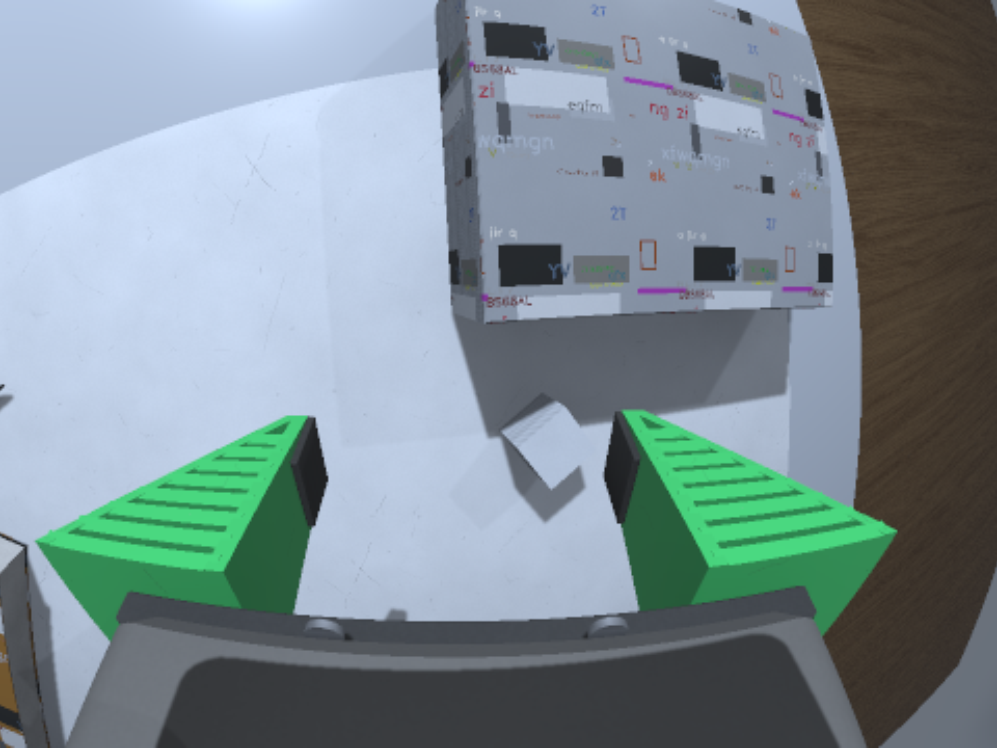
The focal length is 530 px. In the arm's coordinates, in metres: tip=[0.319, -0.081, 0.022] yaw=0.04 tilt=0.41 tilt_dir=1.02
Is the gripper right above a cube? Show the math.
Cube: at (547, 439)
Spot straight below the gripper: (400, 359)
Offset right in the image ≈ 0.053 m
Offset up in the image ≈ -0.030 m
Image right, in the arm's axes = (cos(yaw), sin(yaw)) = (cos(0.04), sin(0.04)) = (0.999, 0.040)
Image up, in the arm's axes = (-sin(yaw), cos(yaw)) = (-0.040, 0.999)
Move = offset right * image right + offset up * image up = 0.053 * (0.999, 0.040) + (-0.030) * (-0.040, 0.999) = (0.054, -0.028) m
Target = tip + move = (0.319, -0.081) + (0.054, -0.028) = (0.373, -0.109) m
Distance to move = sqrt(0.054^2 + (-0.028)^2) = 0.061 m
Lined up (within 0.02 m)? 0.061 >= 0.02, so no
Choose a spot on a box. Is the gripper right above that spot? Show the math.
Box: at (630, 161)
Spot straight below the gripper: (400, 359)
Offset right in the image ≈ 0.074 m
Offset up in the image ≈ 0.074 m
Image right, in the arm's axes = (cos(yaw), sin(yaw)) = (cos(0.04), sin(0.04)) = (0.999, 0.040)
Image up, in the arm's axes = (-sin(yaw), cos(yaw)) = (-0.040, 0.999)
Move = offset right * image right + offset up * image up = 0.074 * (0.999, 0.040) + 0.074 * (-0.040, 0.999) = (0.071, 0.077) m
Target = tip + move = (0.319, -0.081) + (0.071, 0.077) = (0.390, -0.004) m
Distance to move = sqrt(0.071^2 + 0.077^2) = 0.105 m
Lined up (within 0.02 m)? 0.105 >= 0.02, so no
